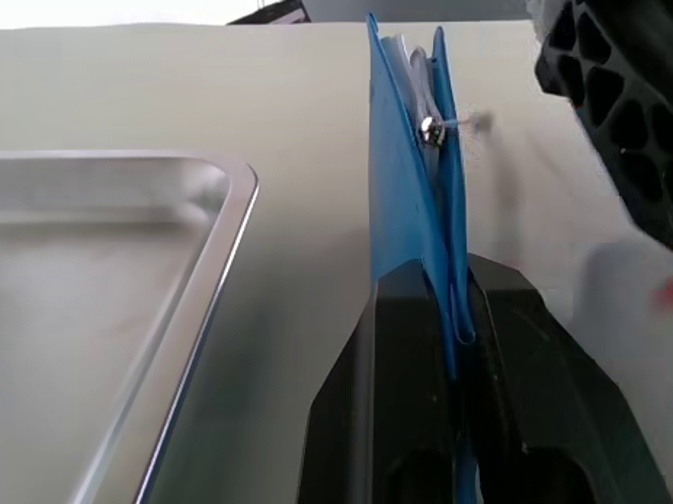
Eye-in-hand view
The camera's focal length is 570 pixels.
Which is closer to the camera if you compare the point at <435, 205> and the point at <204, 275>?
the point at <435, 205>
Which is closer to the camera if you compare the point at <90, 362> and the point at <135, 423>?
the point at <135, 423>
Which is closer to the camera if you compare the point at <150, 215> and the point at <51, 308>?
the point at <51, 308>
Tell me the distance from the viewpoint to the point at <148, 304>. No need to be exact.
~22 cm
